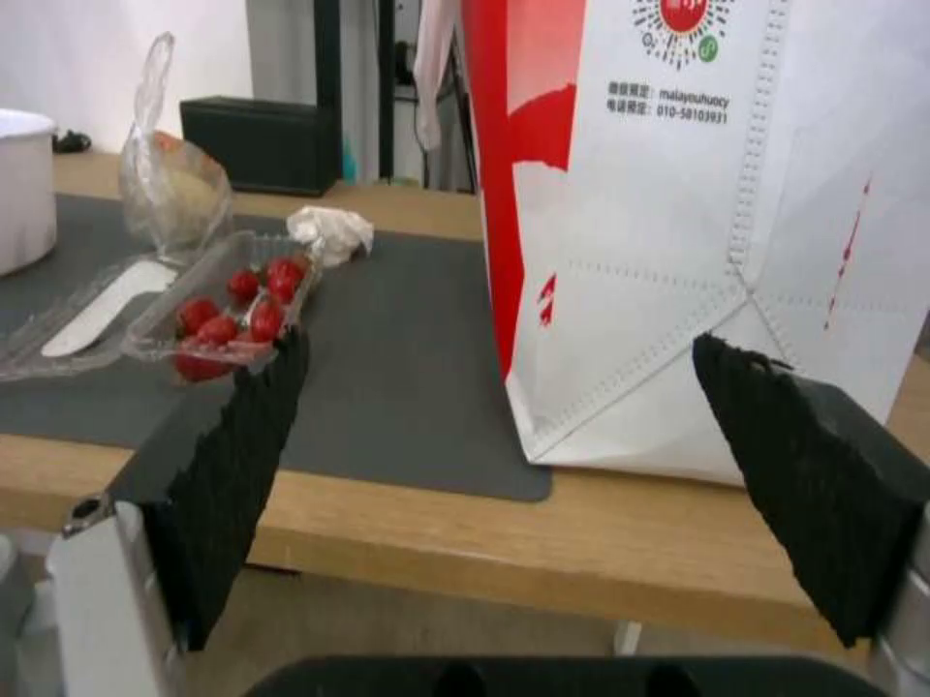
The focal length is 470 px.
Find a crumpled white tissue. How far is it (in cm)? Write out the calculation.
Position in the image: (330, 233)
Edge pixels: (288, 233), (372, 243)
Size in pixels = √((372 - 288)² + (243 - 233)²) = 85 px
Actual size ≈ 9.0 cm
Distance from the camera = focal length · actual size / size in pixels = 470 · 9.0 / 85 = 49.8 cm
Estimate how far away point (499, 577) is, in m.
0.24
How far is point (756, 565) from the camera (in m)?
0.25
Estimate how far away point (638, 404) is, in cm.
26.3
